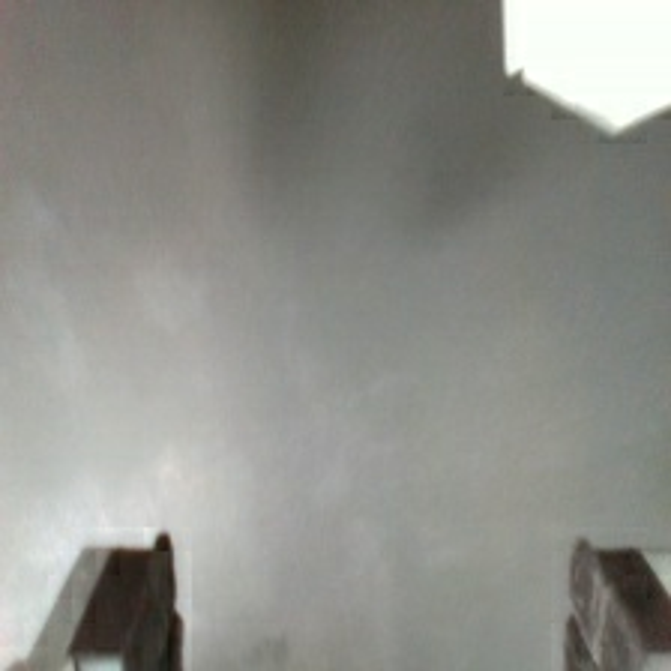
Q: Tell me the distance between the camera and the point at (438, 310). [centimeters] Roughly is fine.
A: about 14cm
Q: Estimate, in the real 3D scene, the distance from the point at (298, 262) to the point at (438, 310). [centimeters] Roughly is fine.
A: about 4cm
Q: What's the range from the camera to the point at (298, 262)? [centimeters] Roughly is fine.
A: about 13cm
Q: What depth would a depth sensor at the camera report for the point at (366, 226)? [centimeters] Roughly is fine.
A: about 13cm
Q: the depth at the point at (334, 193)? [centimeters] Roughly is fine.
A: about 13cm
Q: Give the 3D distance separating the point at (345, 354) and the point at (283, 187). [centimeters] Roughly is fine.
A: about 3cm
